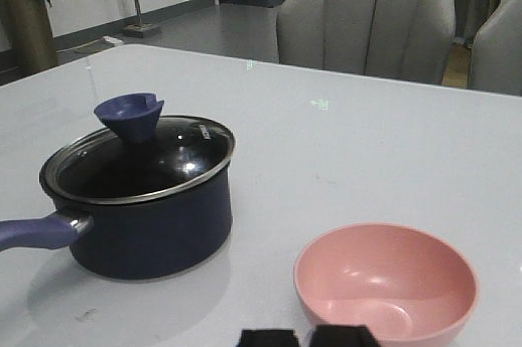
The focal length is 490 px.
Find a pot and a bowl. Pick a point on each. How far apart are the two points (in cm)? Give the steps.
Pot: pixel (142, 206), depth ≈ 40.3 cm
Bowl: pixel (391, 279), depth ≈ 42.6 cm
Gap across the image ≈ 21.5 cm
Depth gap = 42.6 - 40.3 = 2.3 cm
Distance = √(gap across the image² + depth gap²) = √(21.5² + 2.3²) = 21.6 cm
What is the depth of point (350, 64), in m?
1.366
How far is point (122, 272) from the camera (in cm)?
44.9
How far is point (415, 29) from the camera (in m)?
1.220
